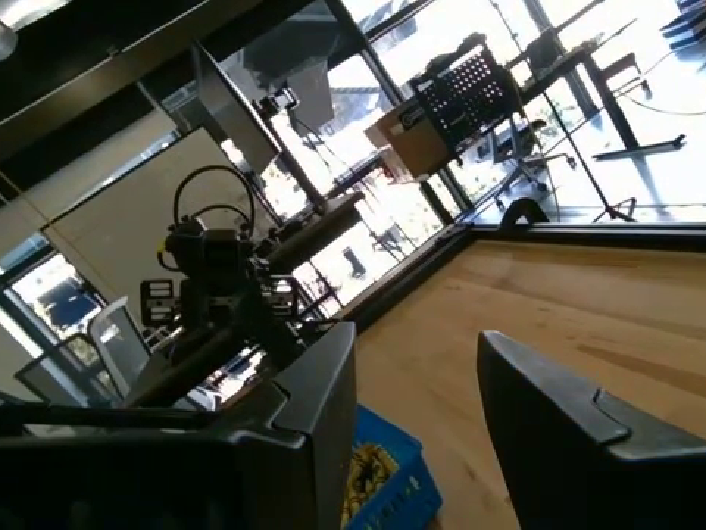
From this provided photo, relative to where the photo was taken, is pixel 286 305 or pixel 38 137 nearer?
pixel 286 305

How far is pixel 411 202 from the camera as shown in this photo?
10.720 feet

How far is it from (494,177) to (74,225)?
2913mm

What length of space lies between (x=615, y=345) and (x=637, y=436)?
36.4 cm

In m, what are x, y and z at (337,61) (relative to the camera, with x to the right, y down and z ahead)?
(-0.107, -1.484, 3.486)

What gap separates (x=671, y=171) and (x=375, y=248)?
1761mm

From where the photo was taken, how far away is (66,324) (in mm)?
3307

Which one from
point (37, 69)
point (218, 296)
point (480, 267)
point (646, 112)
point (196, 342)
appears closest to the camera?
point (218, 296)

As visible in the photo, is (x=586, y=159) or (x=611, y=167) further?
(x=586, y=159)

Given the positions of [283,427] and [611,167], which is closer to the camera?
[283,427]

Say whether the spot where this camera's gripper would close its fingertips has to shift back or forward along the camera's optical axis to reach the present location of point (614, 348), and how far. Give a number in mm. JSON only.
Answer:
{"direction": "forward", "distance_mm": 265}

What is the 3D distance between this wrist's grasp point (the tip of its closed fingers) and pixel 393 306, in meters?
0.680

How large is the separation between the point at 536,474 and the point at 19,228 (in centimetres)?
384.8

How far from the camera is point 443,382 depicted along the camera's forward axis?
493 mm

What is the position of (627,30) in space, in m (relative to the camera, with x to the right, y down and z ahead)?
(2.176, -1.862, 3.623)

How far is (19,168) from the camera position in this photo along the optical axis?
3213 millimetres

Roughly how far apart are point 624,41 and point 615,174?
1437mm

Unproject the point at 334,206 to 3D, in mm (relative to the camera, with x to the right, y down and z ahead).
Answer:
(-45, -149, 1231)

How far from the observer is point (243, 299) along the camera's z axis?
58.2cm

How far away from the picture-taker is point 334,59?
348.5 cm

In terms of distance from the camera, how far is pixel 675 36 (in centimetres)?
366.6

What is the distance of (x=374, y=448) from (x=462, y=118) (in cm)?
224.7

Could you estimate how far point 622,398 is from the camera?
12.80 inches

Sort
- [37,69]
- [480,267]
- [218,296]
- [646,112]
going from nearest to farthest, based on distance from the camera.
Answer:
[218,296] < [480,267] < [37,69] < [646,112]

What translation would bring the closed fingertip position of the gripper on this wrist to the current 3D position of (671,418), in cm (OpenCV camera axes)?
(18.3, 7.9, 17.8)

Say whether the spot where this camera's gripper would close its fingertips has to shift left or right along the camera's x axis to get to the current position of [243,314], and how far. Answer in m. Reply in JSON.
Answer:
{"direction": "left", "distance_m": 0.148}

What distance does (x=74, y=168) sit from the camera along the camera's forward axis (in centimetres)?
329.5
